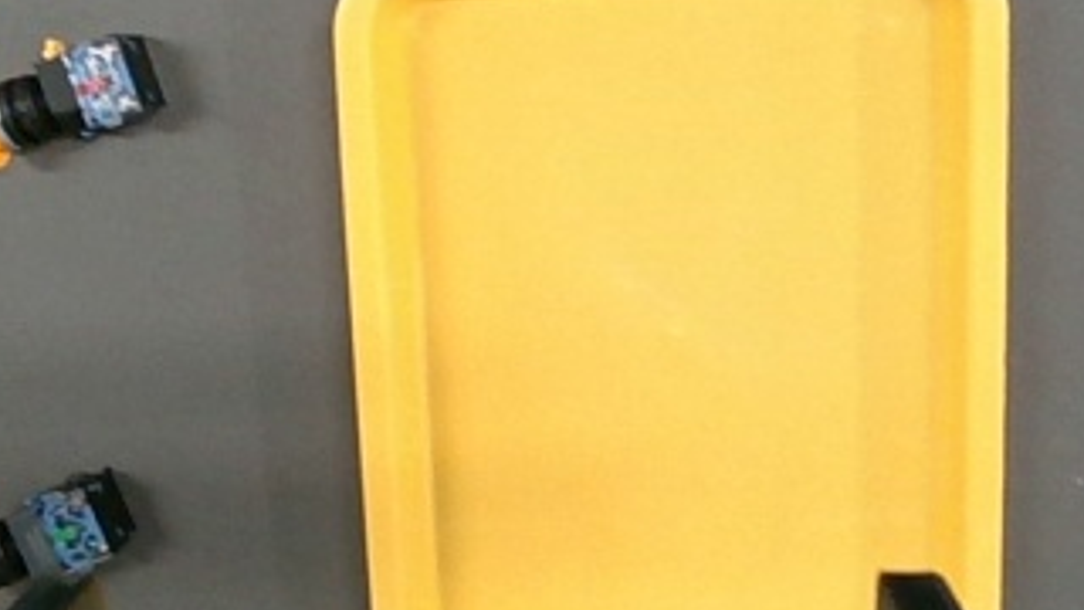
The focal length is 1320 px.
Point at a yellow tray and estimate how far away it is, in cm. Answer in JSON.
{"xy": [682, 177], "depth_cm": 55.1}
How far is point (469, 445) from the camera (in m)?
0.573
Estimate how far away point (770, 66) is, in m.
0.542
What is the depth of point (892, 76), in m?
0.540
